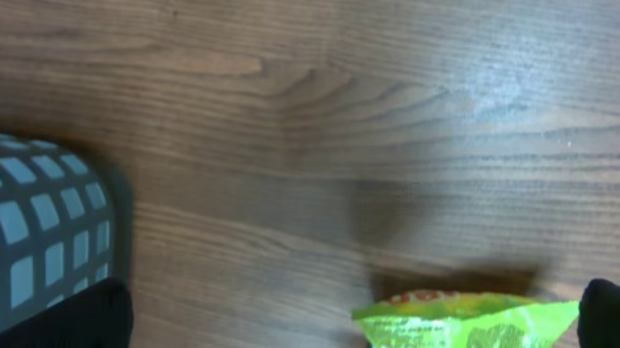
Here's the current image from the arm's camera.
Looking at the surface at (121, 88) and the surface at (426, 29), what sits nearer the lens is the surface at (426, 29).
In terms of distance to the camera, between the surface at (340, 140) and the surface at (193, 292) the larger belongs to the surface at (193, 292).
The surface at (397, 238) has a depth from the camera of thirty-one centimetres.
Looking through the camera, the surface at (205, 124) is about thirty-three centimetres away.
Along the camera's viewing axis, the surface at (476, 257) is thirty centimetres out.
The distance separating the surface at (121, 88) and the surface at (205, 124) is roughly seven centimetres.
